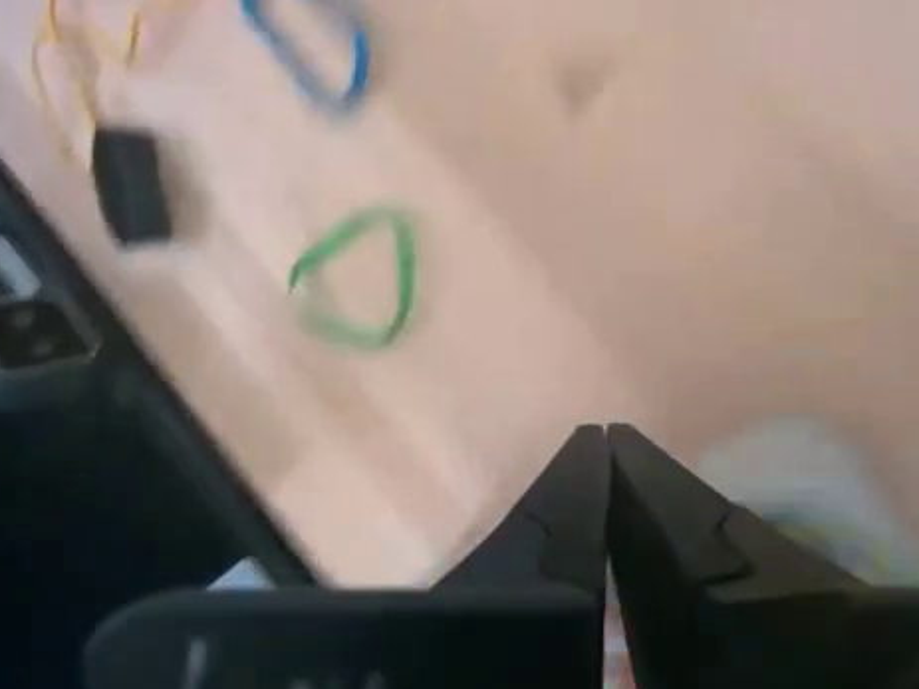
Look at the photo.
Query: What is the longest measurement of the small black block located at (128,159), in cm? Roughly is fine.
Result: 5 cm, roughly.
